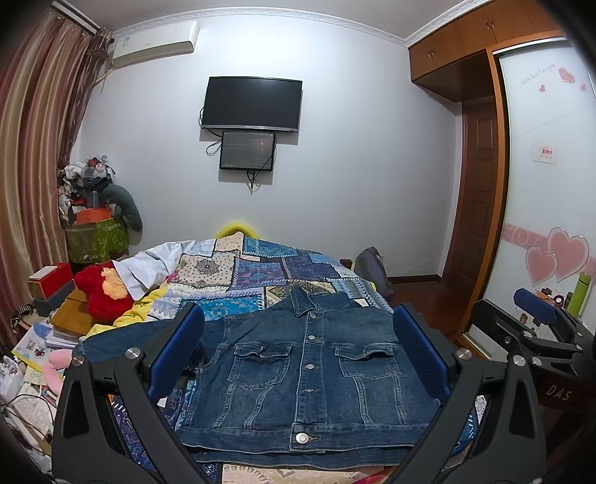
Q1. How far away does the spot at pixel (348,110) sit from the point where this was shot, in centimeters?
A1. Around 164.1 centimeters.

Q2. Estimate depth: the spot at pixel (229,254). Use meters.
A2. Roughly 0.960 meters.

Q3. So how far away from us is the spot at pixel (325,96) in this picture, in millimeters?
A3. The camera is 1583 millimeters from the spot at pixel (325,96).

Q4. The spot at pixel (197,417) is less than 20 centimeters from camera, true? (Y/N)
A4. N

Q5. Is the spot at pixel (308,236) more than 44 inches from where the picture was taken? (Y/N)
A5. Y

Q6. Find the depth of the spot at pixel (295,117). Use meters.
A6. Approximately 1.538 meters.

